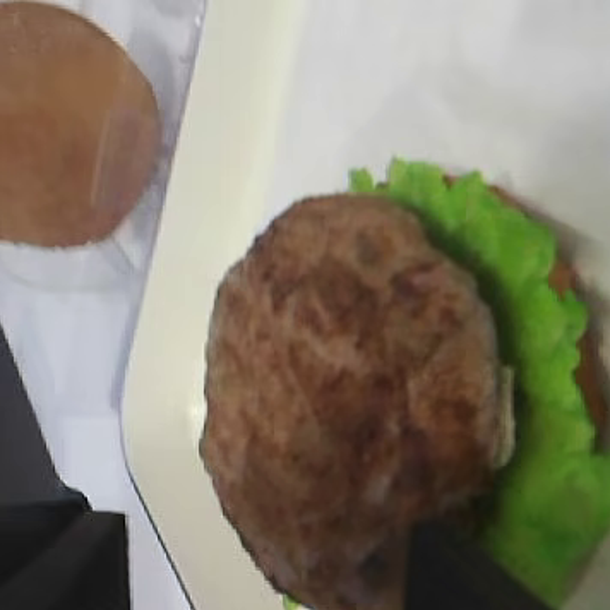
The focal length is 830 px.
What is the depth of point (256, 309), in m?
0.186
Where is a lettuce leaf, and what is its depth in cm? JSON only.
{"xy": [561, 489], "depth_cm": 14.2}
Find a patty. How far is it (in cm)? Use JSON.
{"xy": [355, 403], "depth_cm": 15.8}
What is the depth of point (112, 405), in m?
0.411
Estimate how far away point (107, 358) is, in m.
0.416
